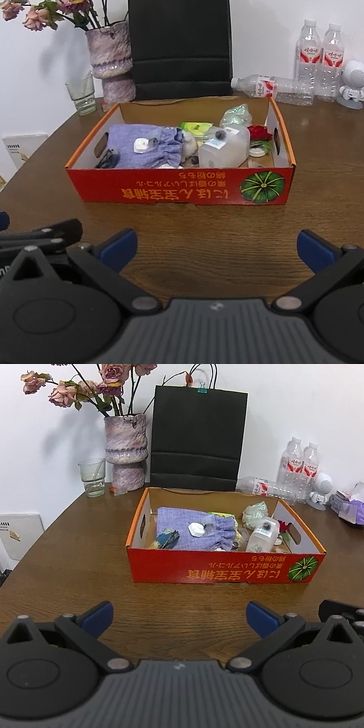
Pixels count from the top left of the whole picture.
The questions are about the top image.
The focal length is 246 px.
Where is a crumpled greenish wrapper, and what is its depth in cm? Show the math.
Position in the image: (237, 115)
Edge pixels: (223, 115), (251, 116)
Apparent span = sqrt((251 - 223)**2 + (116 - 115)**2) = 28 px
Physical span ~ 5.3 cm
Depth = focal length * physical span / apparent span = 246 * 5.3 / 28 = 46.6 cm
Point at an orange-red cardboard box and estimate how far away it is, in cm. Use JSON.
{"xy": [184, 189], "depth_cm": 33.2}
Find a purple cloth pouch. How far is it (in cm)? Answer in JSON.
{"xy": [128, 153], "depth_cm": 37.2}
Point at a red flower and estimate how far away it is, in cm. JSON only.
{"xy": [259, 132], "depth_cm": 41.2}
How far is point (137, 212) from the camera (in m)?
0.347
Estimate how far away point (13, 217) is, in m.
0.335
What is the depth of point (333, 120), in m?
0.548
